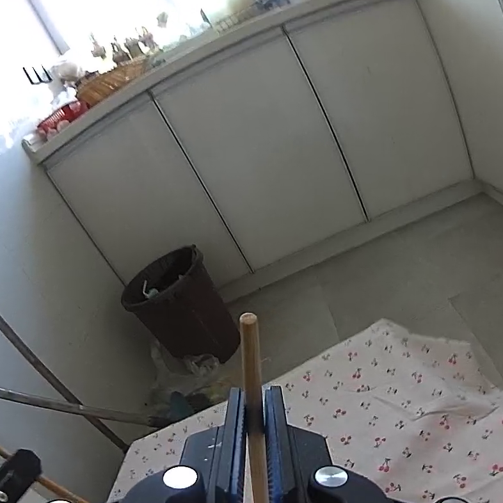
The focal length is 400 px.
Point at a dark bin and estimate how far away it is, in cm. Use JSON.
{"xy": [189, 319], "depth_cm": 102.3}
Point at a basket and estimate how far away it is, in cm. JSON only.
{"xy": [96, 87], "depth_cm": 100.9}
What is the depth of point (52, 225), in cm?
100.2
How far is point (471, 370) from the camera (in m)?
0.487
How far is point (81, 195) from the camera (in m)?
1.092
